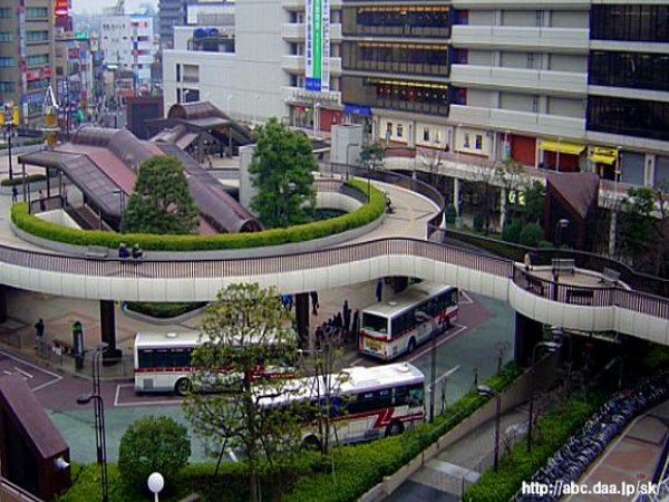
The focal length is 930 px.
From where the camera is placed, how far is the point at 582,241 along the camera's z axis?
37.5m

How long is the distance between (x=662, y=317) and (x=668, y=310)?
27 cm

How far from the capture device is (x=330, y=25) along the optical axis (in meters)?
74.3

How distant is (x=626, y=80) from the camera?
5125 cm

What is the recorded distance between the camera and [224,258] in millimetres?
36062

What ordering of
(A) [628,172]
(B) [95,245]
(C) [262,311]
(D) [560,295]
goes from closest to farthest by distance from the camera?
(C) [262,311] → (D) [560,295] → (B) [95,245] → (A) [628,172]

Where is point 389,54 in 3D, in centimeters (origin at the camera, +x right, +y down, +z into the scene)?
(408, -1453, 6869)

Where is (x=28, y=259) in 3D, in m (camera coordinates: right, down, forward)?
(-10.88, 0.30, 33.06)

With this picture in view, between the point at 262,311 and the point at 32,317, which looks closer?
the point at 262,311

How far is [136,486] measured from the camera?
75.4 feet

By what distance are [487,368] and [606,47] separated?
25.7 metres

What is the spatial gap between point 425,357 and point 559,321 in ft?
23.6

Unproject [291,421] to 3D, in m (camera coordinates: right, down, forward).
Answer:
(-1.01, 3.98, 21.78)

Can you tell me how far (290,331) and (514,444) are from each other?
790 centimetres

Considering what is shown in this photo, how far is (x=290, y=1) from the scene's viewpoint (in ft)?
257

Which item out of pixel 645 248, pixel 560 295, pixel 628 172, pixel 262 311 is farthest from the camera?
pixel 628 172

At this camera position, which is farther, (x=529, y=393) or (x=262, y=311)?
(x=529, y=393)

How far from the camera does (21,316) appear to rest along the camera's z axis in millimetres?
38500

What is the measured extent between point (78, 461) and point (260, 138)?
2088 centimetres

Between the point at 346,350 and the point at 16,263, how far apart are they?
1250 centimetres

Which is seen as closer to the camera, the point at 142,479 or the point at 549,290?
the point at 142,479

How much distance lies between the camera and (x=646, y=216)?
4450cm

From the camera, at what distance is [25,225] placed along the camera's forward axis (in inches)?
1510
